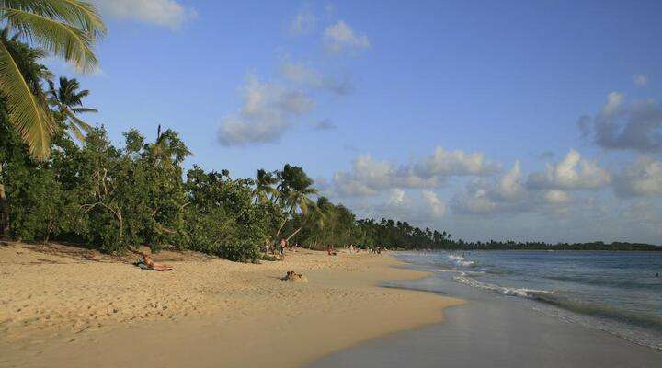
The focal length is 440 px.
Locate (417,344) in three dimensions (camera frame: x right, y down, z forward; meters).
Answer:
(1.58, 2.92, 7.99)

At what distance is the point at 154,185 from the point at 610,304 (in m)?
19.8

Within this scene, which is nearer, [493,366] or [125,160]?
[493,366]

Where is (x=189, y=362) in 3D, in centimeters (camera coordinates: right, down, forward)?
(-198, 251, 614)

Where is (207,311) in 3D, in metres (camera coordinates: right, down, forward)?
(-2.78, 2.87, 9.86)

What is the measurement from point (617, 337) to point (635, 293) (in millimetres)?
14163

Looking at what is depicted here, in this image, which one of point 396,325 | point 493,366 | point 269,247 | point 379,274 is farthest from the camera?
point 269,247

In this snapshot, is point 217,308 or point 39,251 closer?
point 217,308

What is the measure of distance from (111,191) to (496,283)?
19983 mm

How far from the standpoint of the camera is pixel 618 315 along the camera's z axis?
44.8 feet

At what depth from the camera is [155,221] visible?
2152cm

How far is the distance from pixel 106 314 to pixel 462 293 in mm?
13155

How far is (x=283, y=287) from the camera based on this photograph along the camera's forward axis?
1527cm

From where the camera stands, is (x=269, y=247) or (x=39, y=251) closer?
(x=39, y=251)

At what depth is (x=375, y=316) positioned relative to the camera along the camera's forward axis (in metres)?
10.7

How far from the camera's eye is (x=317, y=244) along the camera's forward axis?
7456 centimetres

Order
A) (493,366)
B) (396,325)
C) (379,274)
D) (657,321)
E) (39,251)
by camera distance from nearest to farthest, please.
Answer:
(493,366), (396,325), (657,321), (39,251), (379,274)

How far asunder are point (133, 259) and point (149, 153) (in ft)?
28.3

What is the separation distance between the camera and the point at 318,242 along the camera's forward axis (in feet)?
243

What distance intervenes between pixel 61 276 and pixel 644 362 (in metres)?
14.8

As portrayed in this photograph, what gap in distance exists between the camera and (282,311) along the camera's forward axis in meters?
10.5

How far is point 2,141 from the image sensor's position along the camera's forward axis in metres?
17.3

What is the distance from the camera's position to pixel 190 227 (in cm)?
2481
